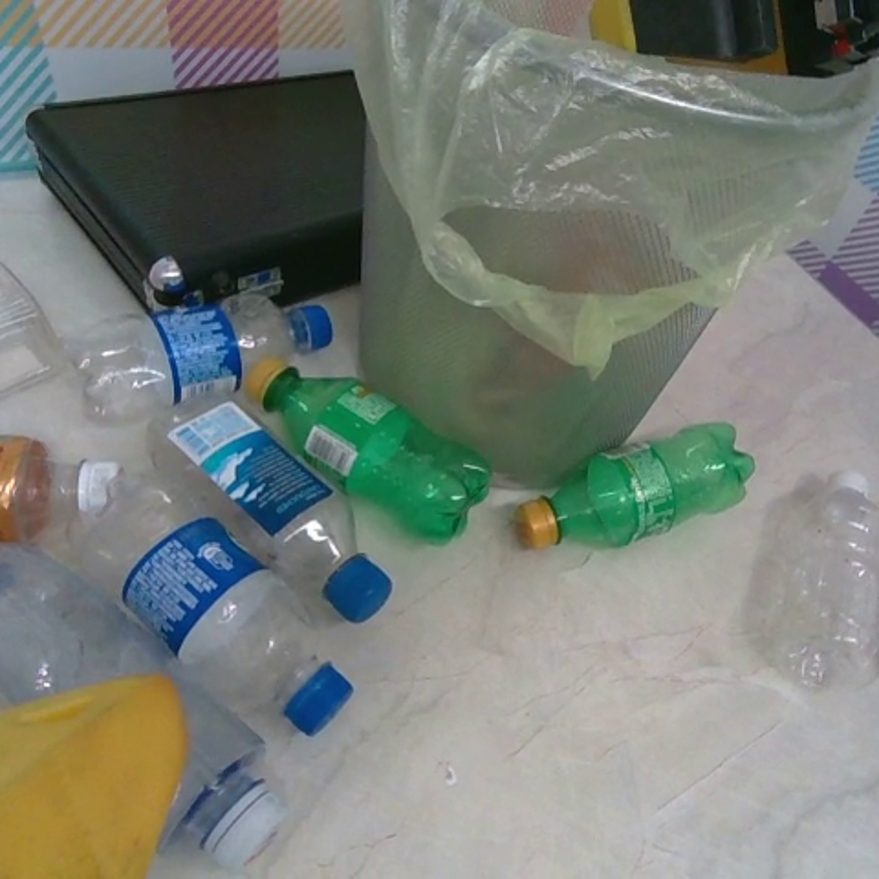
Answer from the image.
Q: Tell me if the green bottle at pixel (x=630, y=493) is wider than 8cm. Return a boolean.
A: False
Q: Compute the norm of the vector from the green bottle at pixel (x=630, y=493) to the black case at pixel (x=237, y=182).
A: Close to 35.1cm.
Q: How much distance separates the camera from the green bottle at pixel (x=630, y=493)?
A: The green bottle at pixel (x=630, y=493) sits about 44.0cm away.
